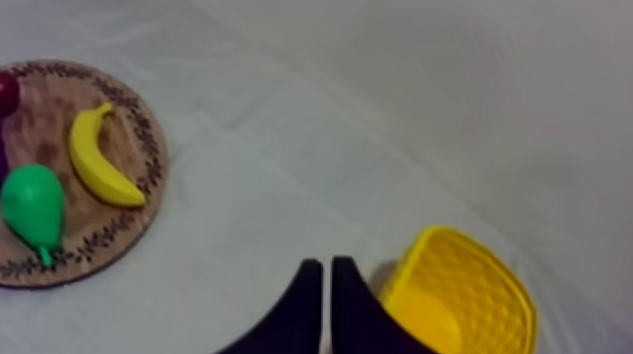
Measure the straight-line distance from the spot at (313, 236) to the yellow basket seen at (491, 296).
about 8.1 in
I want the one farther from the camera, the spot at (498, 295) or the spot at (417, 208).
the spot at (417, 208)
Need depth of the yellow basket seen at (491, 296) from the camera.
about 16.8 in
